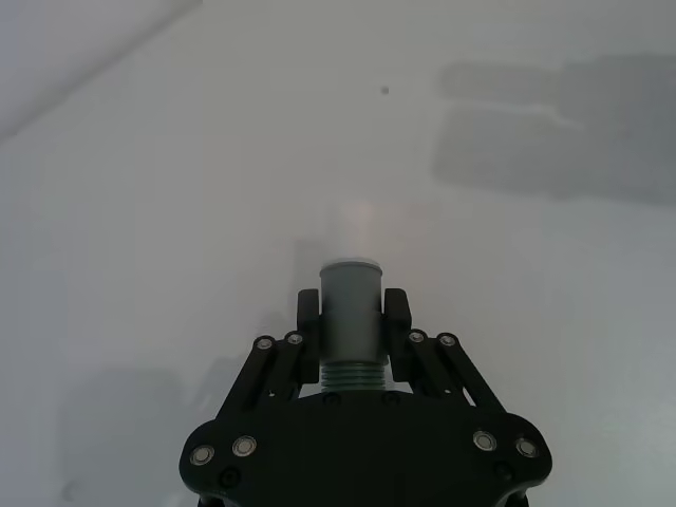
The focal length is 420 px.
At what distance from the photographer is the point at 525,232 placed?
220 mm

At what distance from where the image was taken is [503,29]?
0.29 m

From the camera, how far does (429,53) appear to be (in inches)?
10.97

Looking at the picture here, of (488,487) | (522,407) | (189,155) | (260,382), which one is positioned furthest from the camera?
(189,155)

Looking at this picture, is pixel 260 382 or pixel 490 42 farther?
pixel 490 42

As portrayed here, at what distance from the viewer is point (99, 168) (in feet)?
0.81

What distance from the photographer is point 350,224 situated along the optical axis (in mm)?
227

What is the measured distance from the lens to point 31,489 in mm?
177

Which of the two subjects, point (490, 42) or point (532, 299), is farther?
point (490, 42)

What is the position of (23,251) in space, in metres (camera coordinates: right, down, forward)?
(-0.172, -0.002, 0.226)

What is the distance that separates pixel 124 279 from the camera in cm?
21.8

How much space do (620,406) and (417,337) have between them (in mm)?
109

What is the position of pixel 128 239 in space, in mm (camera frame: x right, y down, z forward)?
(-115, -9, 227)

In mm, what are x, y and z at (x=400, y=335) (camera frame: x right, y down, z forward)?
(24, 30, 156)

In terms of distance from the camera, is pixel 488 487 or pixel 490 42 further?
pixel 490 42

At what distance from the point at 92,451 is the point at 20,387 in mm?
50

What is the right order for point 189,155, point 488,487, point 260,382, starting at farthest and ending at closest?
point 189,155
point 260,382
point 488,487

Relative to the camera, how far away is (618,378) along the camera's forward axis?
189mm

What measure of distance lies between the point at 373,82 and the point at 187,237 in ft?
0.50

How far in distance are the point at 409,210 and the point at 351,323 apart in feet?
0.30

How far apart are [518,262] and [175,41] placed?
270 mm

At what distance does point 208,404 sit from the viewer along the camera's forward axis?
0.19 meters

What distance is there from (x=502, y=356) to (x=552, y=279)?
50 millimetres
